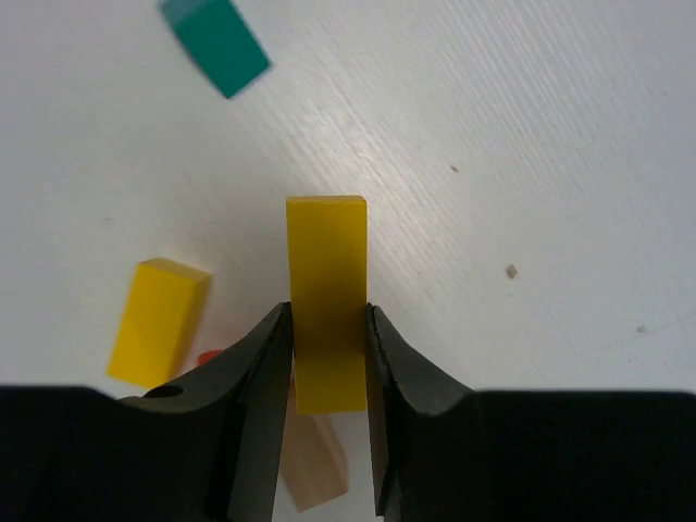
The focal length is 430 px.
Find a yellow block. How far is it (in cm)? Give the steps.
Position in the image: (327, 227)
Edges: (292, 306), (366, 304)
Apparent size = sqrt((366 - 292)**2 + (306 - 304)**2) = 74 px
Real size ~ 2.4 cm
Depth = focal length * real size / apparent size = 430 * 2.4 / 74 = 13.9 cm
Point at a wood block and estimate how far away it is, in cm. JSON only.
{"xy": [312, 456], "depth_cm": 18.3}
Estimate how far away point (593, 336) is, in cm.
20.8
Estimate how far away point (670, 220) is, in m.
0.203
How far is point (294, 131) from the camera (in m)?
0.190
